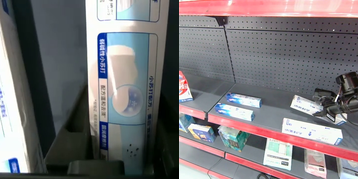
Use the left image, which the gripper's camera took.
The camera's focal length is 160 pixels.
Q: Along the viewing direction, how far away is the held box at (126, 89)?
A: approximately 7.5 centimetres
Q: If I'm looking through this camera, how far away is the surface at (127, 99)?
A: approximately 7.6 centimetres
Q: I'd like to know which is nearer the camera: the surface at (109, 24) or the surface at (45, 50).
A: the surface at (109, 24)
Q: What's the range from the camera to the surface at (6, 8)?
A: approximately 13.5 centimetres
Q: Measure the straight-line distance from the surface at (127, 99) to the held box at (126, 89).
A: approximately 0.5 centimetres
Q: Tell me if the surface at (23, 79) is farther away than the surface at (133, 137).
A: yes
